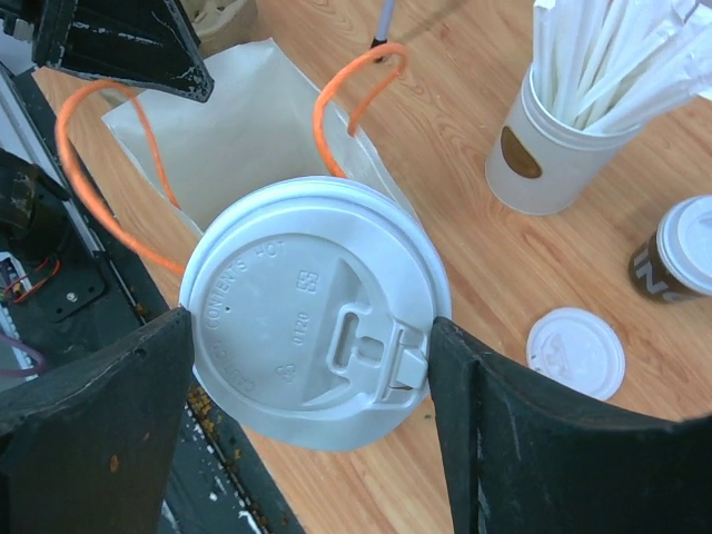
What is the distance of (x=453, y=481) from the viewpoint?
0.119m

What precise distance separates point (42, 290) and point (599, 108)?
579 millimetres

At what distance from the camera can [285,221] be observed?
0.457ft

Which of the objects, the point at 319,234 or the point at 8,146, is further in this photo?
the point at 8,146

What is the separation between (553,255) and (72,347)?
0.519 m

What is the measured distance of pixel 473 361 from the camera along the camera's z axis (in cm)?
10.2

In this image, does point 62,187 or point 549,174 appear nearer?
point 549,174

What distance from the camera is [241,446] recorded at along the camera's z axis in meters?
0.471

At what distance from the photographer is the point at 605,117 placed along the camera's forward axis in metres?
0.380

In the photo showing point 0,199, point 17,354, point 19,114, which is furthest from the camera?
point 19,114

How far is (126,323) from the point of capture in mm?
498

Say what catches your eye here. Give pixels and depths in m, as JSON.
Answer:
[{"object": "loose white lid", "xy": [575, 354], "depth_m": 0.472}]

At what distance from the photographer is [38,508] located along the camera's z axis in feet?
0.224

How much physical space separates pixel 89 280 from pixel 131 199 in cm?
10.6

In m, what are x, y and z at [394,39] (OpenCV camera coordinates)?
(0.048, -0.290, 0.608)

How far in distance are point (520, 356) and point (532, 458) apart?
438mm

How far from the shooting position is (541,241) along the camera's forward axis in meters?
0.521

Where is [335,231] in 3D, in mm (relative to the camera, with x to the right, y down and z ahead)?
(-6, -10, 142)
